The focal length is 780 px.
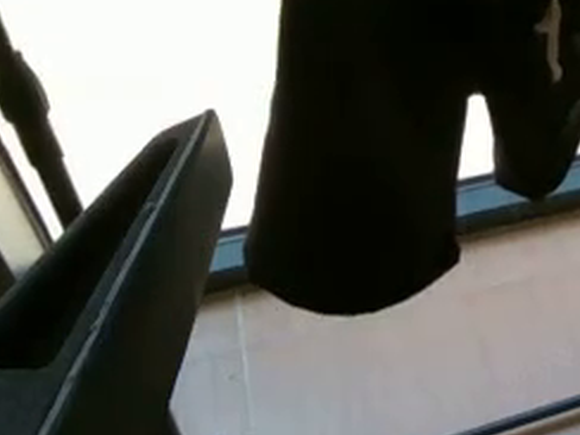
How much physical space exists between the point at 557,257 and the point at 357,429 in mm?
500

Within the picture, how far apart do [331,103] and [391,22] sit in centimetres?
6.2

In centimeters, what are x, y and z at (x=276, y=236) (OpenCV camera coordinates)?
(-0.7, 1.3, 57.4)

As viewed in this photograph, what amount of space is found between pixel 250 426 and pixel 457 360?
350mm

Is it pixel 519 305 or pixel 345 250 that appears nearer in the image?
pixel 345 250

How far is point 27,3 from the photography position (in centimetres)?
119.5

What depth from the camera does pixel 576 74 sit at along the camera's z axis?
695 mm

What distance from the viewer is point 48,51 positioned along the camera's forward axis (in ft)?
4.121

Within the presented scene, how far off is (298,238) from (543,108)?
26.2 centimetres

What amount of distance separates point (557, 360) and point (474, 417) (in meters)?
0.178

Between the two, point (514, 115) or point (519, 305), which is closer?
point (514, 115)

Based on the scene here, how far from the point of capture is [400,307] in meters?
1.408

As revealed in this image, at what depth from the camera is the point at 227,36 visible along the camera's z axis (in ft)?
4.209

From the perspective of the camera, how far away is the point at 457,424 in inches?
48.43

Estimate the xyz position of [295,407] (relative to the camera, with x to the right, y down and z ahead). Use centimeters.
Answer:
(1.5, 30.5, 130.5)

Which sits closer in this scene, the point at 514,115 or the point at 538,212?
the point at 514,115

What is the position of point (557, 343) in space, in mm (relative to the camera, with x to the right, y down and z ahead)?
(459, 220, 1302)

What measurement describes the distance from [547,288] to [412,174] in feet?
3.044

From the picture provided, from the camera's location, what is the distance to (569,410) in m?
1.209

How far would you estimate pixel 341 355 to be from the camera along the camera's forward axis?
1360 millimetres

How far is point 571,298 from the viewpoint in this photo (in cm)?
136.1
